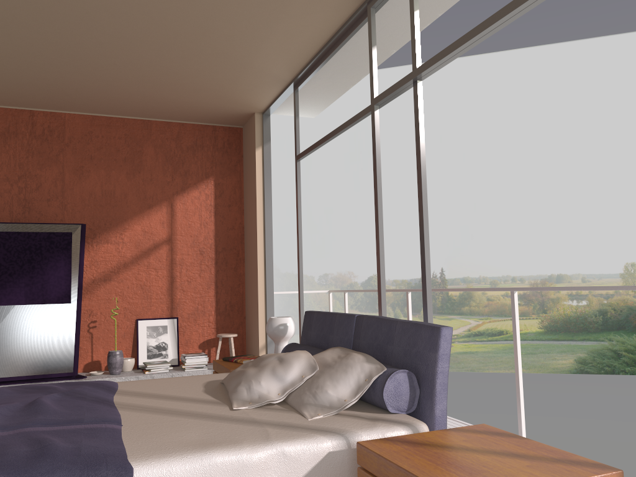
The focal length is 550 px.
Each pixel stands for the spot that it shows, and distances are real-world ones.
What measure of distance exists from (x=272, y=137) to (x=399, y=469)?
23889 millimetres

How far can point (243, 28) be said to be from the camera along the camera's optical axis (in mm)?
4325

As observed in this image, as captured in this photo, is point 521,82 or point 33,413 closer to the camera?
point 33,413

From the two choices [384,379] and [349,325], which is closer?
[384,379]

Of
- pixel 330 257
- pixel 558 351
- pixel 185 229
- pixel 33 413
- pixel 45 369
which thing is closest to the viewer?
pixel 33 413

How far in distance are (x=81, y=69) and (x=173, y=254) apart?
7.54 feet

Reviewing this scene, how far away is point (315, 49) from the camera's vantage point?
473 cm

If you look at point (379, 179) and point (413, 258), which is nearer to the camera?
point (379, 179)

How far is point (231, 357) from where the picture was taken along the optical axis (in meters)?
4.34

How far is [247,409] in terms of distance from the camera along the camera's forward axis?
8.30ft

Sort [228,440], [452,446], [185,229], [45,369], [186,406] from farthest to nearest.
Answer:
[185,229], [45,369], [186,406], [228,440], [452,446]

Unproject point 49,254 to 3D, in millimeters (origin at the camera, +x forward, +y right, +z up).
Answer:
(5591, -2727, -167)

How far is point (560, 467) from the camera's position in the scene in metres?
1.64

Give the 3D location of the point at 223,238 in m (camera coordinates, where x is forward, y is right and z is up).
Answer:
(6.69, -1.14, 0.00)

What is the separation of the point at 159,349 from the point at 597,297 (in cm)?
1864

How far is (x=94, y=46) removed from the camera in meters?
4.57

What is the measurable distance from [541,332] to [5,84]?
65.5ft

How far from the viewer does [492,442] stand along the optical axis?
1.92 m

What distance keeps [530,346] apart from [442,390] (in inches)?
802

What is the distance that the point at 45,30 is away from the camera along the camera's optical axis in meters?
4.26

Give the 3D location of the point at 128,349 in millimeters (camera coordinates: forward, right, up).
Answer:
(6172, -2126, -1242)

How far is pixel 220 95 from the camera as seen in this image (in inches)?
228

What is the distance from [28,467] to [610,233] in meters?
22.1
